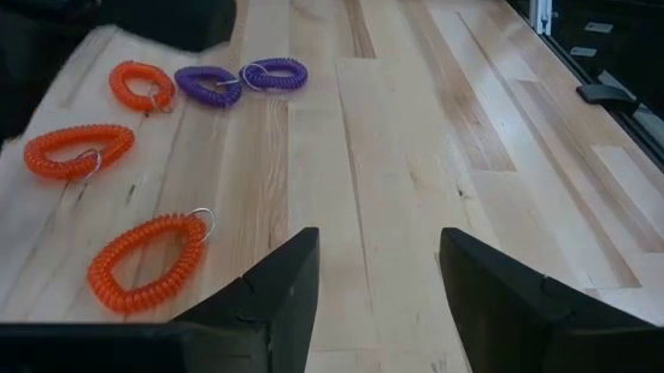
Which is farther out, the spot at pixel <31, 250> or the spot at pixel <97, 366>? Reply in plain English.
The spot at pixel <31, 250> sits farther back.
Order the spot at pixel <401, 347> and the spot at pixel <482, 290> by distance to the camera: which is closest? Reply in plain English.
The spot at pixel <482, 290> is in front.
For the log: distance between the spot at pixel <401, 347> and the spot at pixel <76, 303>? Report lengths in centimetres. Reply in plain English.
Straight line: 16.4 cm.
Depth estimate for the spot at pixel <199, 141>, please. Report lengths in centimetres. Reply in plain English.
Looks like 28.6 cm.
Work out how far the spot at pixel <76, 303> is from the camera's viewpoint. Report lengths in centimetres. Reply in plain English.
About 19.7 cm.
